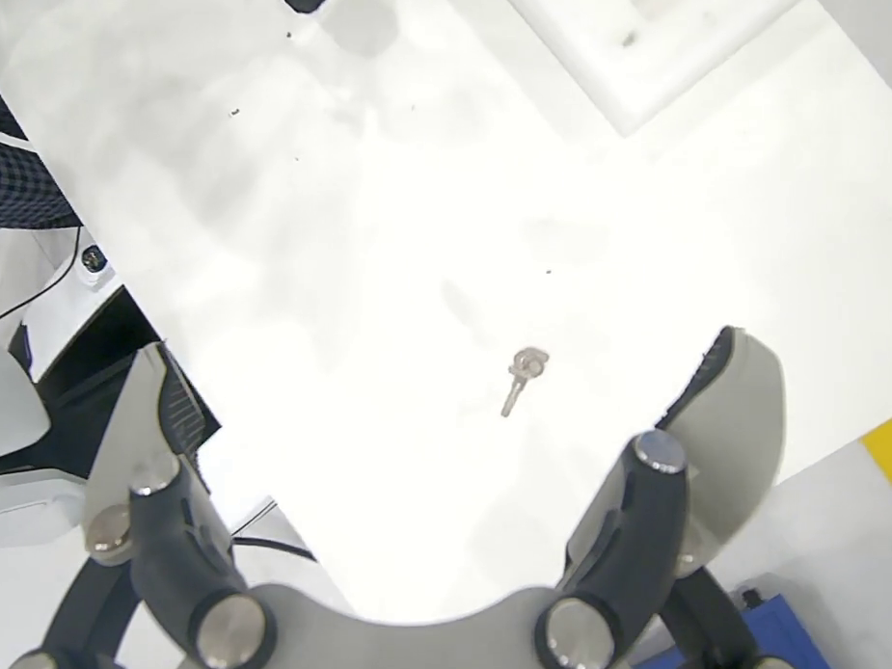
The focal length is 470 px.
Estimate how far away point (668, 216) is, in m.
0.35
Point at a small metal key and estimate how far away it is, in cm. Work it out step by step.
Location: (528, 361)
Opposite edges: (504, 416), (536, 348)
Size in the image = sqrt((536 - 504)**2 + (416 - 348)**2) = 75 px
Physical size ~ 6.5 cm
Distance from the camera = focal length * physical size / size in the image = 470 * 6.5 / 75 = 40.7 cm
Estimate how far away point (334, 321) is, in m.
0.43
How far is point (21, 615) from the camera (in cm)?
143.5
